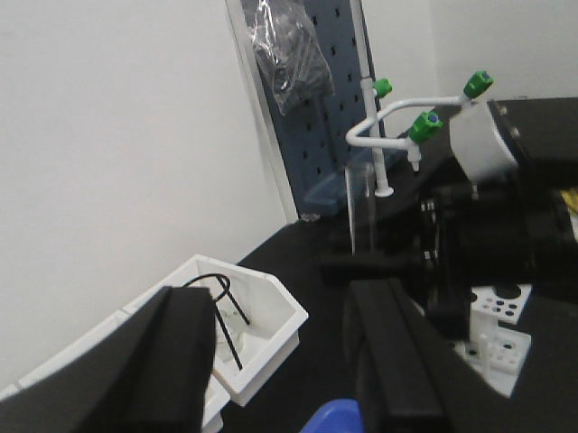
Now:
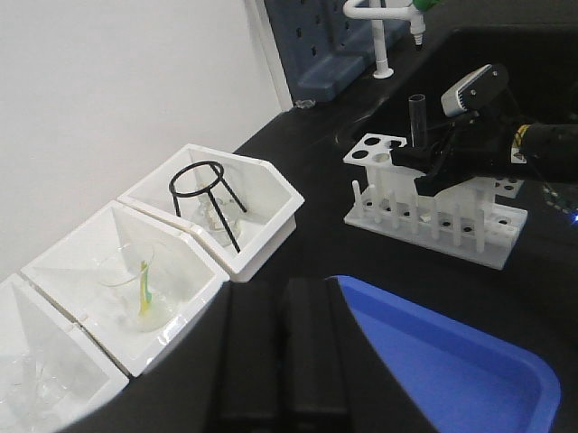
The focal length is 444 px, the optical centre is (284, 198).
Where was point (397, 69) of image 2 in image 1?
[397, 189]
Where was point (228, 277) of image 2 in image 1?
[228, 397]
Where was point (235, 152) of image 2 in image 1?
[241, 262]
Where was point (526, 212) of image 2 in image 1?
[529, 337]
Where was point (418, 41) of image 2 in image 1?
[415, 168]
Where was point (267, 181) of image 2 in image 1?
[272, 295]
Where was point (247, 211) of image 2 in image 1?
[250, 324]
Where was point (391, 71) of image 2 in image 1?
[391, 190]
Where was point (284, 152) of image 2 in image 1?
[288, 265]
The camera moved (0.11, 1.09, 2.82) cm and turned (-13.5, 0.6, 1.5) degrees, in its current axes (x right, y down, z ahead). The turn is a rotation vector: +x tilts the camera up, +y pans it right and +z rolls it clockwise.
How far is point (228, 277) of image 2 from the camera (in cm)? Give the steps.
Same point in image 1: (228, 397)
Lens distortion: small
Corrected for the turn = (228, 397) rotated by (13.5, -0.6, -1.5) degrees = (231, 283)
Disparity in y = 283 - 277 = 6 px, too small to triangulate
Depth ≈ 55.8 cm
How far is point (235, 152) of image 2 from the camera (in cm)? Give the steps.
Same point in image 1: (241, 262)
Lens distortion: small
Corrected for the turn = (241, 262) rotated by (13.5, -0.6, -1.5) degrees = (237, 158)
Disparity in y = 158 - 152 = 6 px, too small to triangulate
Depth ≈ 91.6 cm
